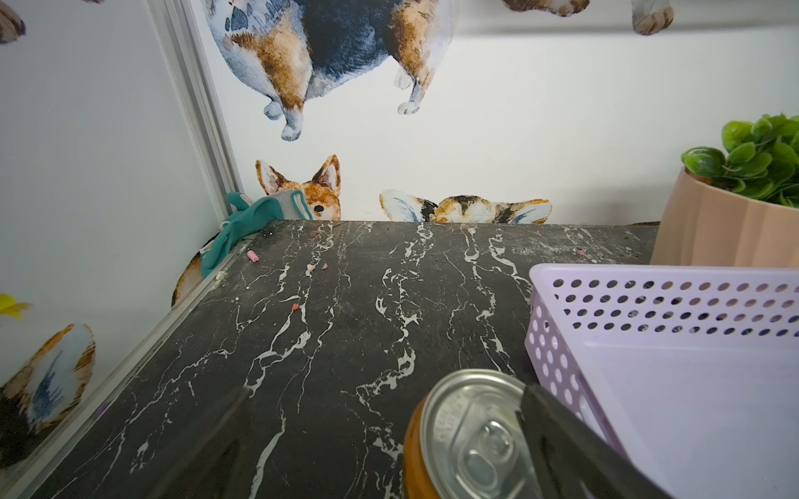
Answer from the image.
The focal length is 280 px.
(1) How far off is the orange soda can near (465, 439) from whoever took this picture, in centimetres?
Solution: 10 cm
